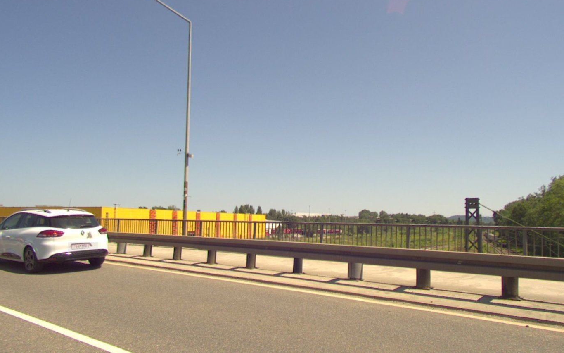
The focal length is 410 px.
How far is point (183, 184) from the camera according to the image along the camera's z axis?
1544cm

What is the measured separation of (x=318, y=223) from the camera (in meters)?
11.4

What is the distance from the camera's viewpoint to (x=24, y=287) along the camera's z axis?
302 inches

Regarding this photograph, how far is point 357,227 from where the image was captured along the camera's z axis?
10.6 meters

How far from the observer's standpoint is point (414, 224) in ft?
32.2

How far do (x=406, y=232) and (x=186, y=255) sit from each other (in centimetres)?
660

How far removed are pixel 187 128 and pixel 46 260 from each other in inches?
309

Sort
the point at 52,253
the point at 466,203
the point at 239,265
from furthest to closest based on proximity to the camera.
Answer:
the point at 466,203 > the point at 239,265 > the point at 52,253

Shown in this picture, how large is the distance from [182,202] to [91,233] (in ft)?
20.4

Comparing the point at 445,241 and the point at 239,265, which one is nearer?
the point at 445,241

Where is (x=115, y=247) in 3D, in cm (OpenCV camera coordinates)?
(-396, 164, 976)

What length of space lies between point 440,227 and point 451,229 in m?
0.23

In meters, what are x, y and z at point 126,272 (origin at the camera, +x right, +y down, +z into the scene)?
(-3.62, 2.17, 9.49)

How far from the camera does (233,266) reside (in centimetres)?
983

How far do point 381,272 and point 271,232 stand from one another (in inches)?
173

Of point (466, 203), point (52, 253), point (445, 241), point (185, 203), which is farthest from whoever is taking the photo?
point (185, 203)

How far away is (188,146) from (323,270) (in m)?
8.48

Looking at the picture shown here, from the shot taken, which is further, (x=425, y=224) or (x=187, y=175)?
(x=187, y=175)

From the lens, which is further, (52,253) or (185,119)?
(185,119)

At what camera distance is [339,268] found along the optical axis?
31.1 ft

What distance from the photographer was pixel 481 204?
12.1 metres

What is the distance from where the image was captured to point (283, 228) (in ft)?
40.0

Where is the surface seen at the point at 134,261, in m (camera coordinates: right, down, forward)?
(-3.97, 2.22, 11.01)
